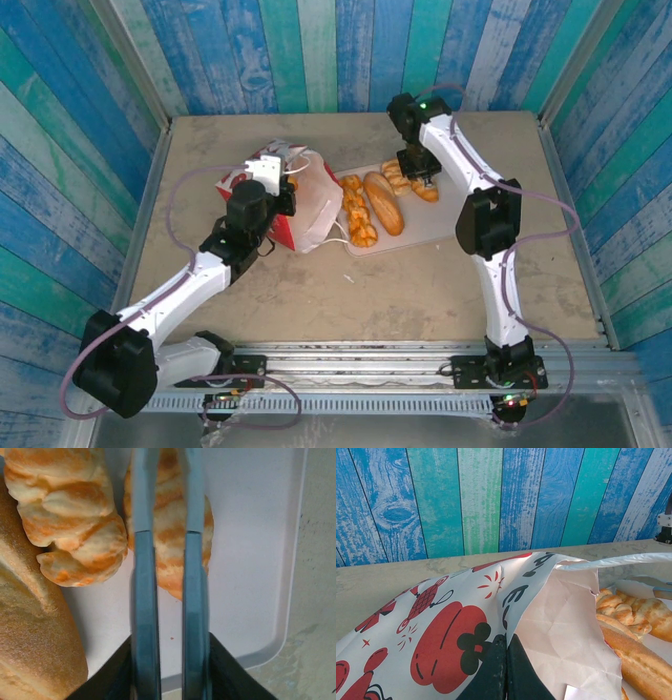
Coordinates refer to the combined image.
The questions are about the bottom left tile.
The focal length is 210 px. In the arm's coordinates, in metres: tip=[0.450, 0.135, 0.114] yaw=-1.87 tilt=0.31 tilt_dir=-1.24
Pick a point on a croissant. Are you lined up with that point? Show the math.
Croissant: pixel (167, 553)
Going straight down, the gripper lands at: (171, 642)
Error right in the image ≈ 0.011 m
Error up in the image ≈ 0.031 m
Image right, in the arm's axes = (cos(yaw), sin(yaw)) = (cos(-1.87), sin(-1.87)) = (-0.295, -0.956)
Image up, in the arm's axes = (-sin(yaw), cos(yaw)) = (0.956, -0.295)
Move = error right × image right + error up × image up = 0.011 × (-0.295, -0.956) + 0.031 × (0.956, -0.295) = (0.026, -0.020) m
Target = tip + move = (0.450, 0.135) + (0.026, -0.020) = (0.476, 0.115) m
Length of the move = √(0.026² + (-0.020)²) = 0.033 m
Lined up (within 0.02 m)? 0.033 ≥ 0.02, so no
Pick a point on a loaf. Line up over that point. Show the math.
Loaf: pixel (31, 642)
Going straight down, the gripper lands at: (171, 642)
Error right in the image ≈ -0.080 m
Error up in the image ≈ -0.021 m
Image right, in the arm's axes = (cos(yaw), sin(yaw)) = (cos(-1.87), sin(-1.87)) = (-0.295, -0.956)
Image up, in the arm's axes = (-sin(yaw), cos(yaw)) = (0.956, -0.295)
Move = error right × image right + error up × image up = -0.080 × (-0.295, -0.956) + (-0.021) × (0.956, -0.295) = (0.004, 0.083) m
Target = tip + move = (0.450, 0.135) + (0.004, 0.083) = (0.454, 0.218) m
Length of the move = √(0.004² + 0.083²) = 0.083 m
Lined up before the move (within 0.02 m)? 0.083 ≥ 0.02, so no
